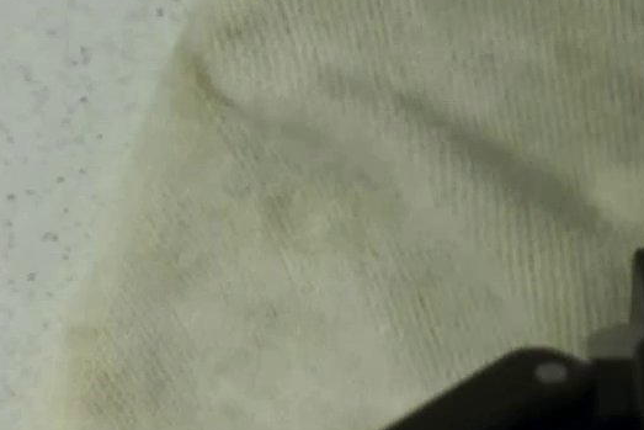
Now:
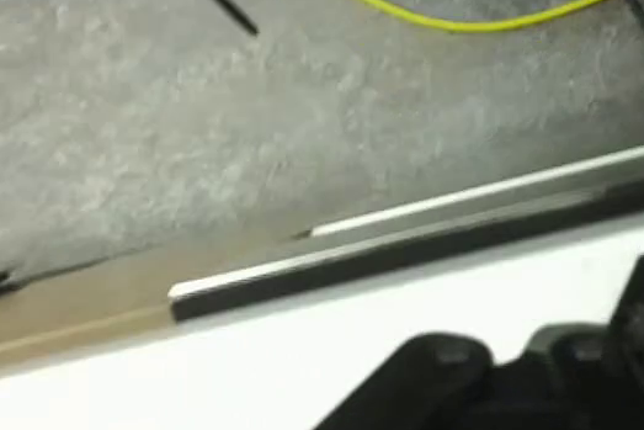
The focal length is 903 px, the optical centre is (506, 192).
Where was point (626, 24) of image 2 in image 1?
out of view
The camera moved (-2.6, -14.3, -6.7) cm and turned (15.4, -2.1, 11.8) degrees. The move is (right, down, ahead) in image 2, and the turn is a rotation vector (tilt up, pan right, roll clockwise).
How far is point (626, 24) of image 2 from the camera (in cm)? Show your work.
Same point in image 1: out of view, so can't triangulate
Depth ≈ 113.6 cm
